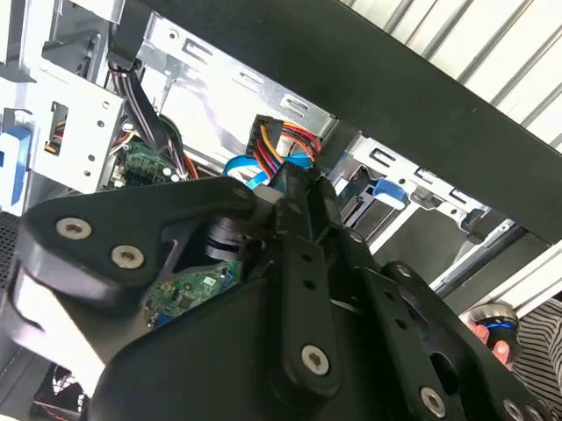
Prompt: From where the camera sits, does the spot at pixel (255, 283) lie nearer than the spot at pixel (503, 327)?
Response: Yes

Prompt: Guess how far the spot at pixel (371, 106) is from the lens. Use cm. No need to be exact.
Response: Roughly 14cm

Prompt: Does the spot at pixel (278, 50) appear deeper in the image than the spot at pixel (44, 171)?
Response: No

